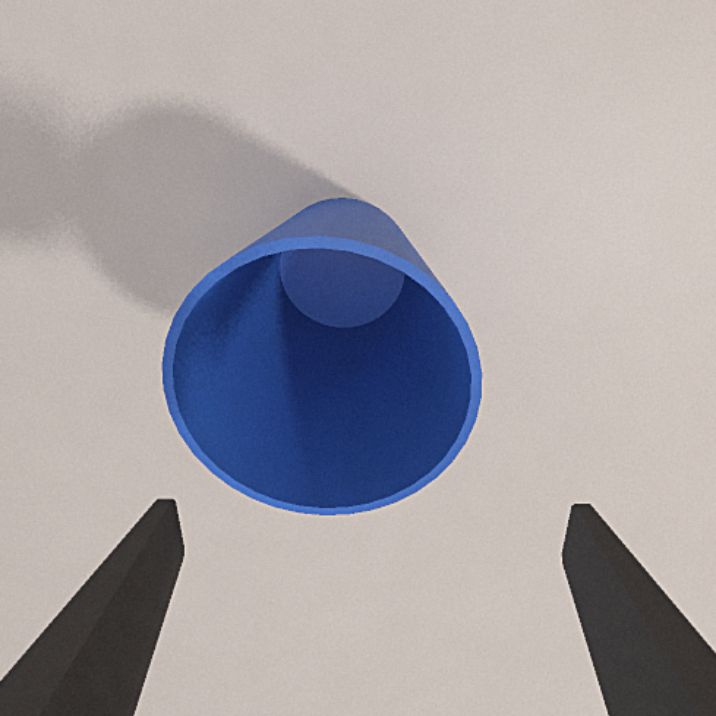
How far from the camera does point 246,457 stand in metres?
0.186

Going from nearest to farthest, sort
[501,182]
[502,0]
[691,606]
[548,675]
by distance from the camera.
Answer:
[502,0], [501,182], [691,606], [548,675]

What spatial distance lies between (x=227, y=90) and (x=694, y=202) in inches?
7.96

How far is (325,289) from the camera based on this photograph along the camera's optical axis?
264 mm

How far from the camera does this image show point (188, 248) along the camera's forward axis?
0.856ft

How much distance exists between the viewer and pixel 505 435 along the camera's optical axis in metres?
0.302

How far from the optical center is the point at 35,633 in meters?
0.384

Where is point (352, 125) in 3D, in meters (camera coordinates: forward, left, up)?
(0.235, 0.002, 0.096)

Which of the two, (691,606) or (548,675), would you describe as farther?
(548,675)

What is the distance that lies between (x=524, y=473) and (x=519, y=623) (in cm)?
11.9

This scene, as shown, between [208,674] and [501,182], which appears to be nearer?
[501,182]

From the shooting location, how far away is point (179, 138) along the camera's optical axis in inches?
9.43

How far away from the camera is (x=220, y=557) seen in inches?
13.70

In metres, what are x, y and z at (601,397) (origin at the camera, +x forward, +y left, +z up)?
(0.290, -0.123, -0.020)

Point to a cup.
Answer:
[324, 365]

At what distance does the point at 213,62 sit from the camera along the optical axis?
22.6 centimetres

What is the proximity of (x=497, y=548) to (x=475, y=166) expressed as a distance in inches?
8.62

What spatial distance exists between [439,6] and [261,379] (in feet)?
0.513
